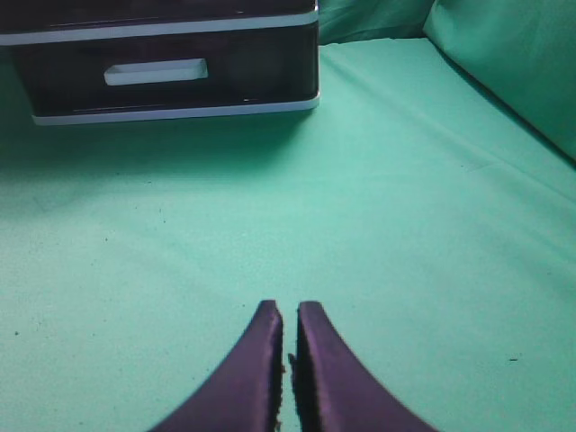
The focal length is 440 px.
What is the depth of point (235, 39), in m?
0.45
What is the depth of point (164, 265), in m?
0.32
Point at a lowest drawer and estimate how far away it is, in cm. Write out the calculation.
Position in the image: (163, 76)
Edges: (18, 73), (317, 53)
Span in pixels = √((317 − 18)² + (73 − 53)²) = 300 px
Actual span ≈ 31.6 cm
Depth = focal length × actual span ÷ span in pixels = 440 × 31.6 ÷ 300 = 46.3 cm
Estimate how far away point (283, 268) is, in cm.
31.0
